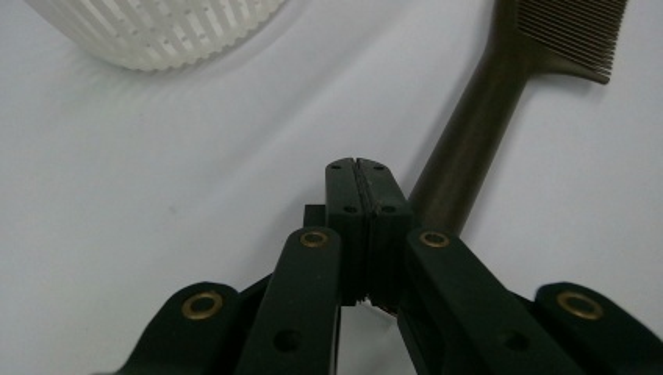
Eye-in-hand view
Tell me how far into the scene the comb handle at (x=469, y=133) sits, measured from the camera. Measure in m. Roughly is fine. 0.12 m
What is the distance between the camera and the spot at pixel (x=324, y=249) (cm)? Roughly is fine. 7 cm
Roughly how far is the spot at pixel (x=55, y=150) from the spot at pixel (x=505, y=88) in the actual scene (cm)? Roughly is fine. 18 cm
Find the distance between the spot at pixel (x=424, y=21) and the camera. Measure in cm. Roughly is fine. 15 cm
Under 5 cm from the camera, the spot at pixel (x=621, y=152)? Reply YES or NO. NO
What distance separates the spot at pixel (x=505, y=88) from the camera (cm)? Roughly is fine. 12 cm
